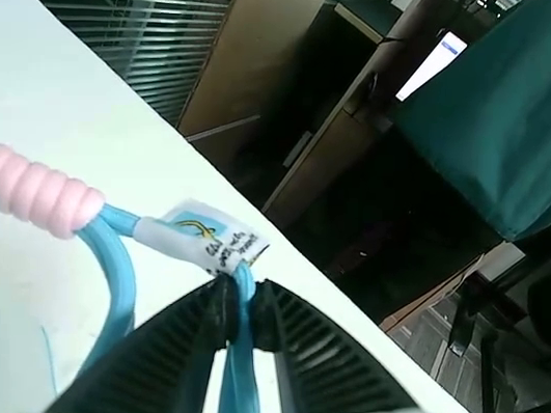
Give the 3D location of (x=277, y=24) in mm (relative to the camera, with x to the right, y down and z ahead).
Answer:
(6, -575, 1501)

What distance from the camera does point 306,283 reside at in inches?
18.30

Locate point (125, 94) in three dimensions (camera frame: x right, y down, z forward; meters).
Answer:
(-0.166, -0.123, 0.521)

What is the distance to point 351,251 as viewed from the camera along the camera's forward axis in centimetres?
114.8

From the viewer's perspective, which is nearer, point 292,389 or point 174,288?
point 292,389

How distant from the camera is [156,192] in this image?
17.20 inches

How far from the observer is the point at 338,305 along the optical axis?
1.537ft

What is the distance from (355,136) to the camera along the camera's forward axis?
1313 millimetres

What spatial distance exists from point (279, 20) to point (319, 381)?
5.013 feet

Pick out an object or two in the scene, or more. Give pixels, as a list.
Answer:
- tag (204,238)

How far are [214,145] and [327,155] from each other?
537mm

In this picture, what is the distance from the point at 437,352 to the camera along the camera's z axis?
1805mm

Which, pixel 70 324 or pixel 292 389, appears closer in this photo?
pixel 292 389

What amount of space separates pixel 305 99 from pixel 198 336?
6.807ft

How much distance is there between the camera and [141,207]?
414 mm

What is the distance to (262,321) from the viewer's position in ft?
0.422

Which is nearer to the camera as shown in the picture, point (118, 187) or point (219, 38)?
point (118, 187)
